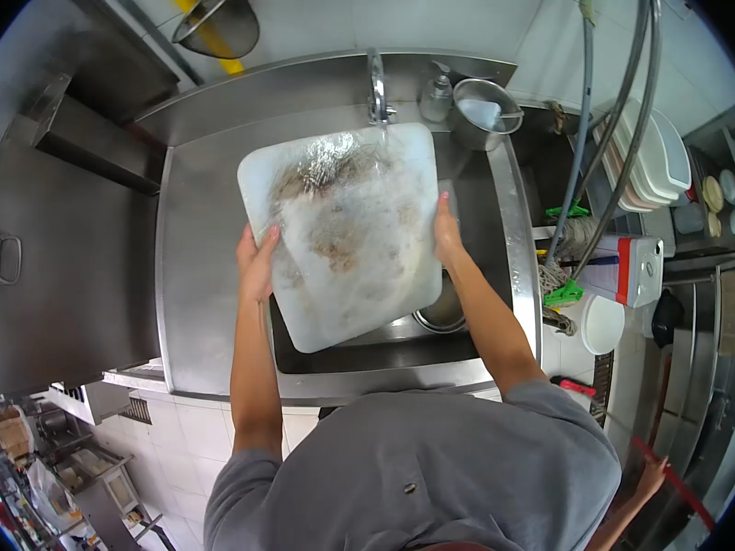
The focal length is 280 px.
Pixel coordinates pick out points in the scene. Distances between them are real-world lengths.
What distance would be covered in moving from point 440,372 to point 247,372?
371 millimetres

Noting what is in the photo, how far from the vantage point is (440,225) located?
50.7cm

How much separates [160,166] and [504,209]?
89.3cm

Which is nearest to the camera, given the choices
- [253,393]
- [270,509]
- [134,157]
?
[270,509]

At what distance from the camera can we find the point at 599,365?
1275 millimetres

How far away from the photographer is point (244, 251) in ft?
1.356

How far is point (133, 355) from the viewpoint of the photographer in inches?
21.76

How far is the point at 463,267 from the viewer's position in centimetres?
47.6

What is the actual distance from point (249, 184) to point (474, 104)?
497mm

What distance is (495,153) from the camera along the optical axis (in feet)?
1.865

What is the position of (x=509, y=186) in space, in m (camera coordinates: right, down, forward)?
(0.326, -0.207, 0.568)

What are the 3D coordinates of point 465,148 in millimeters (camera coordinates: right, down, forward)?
(242, -312, 611)

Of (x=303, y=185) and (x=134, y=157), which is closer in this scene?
(x=303, y=185)

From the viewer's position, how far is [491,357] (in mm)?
407

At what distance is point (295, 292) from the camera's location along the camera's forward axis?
0.481 metres

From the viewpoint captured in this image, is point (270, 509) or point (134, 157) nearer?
point (270, 509)

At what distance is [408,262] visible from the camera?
553 mm

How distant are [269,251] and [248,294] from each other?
7.7 cm

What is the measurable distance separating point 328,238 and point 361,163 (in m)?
0.139

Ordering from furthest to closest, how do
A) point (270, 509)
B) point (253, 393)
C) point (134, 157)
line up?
1. point (134, 157)
2. point (253, 393)
3. point (270, 509)

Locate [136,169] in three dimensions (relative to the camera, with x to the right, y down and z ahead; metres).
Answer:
(-0.607, -0.288, 0.518)

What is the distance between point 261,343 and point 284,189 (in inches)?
9.66
